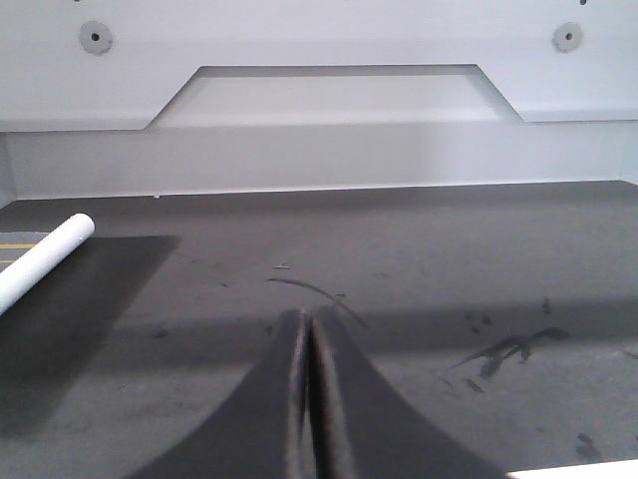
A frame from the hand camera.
closest to lens, pixel (287, 448) or pixel (543, 254) ... pixel (287, 448)
how much farther pixel (434, 150) is than pixel (349, 313) (m) ... 0.486
the bare white panel @ (299, 30) or pixel (388, 264) nearer camera ... pixel (388, 264)
deeper of pixel (306, 264) and pixel (325, 380) ... pixel (306, 264)
pixel (325, 380) ↔ the bare white panel @ (299, 30) distance (m) ... 0.878
distance between pixel (349, 313) and pixel (388, 264) (m) ... 0.141
direct distance pixel (434, 150)–pixel (306, 264) (m) ... 0.487
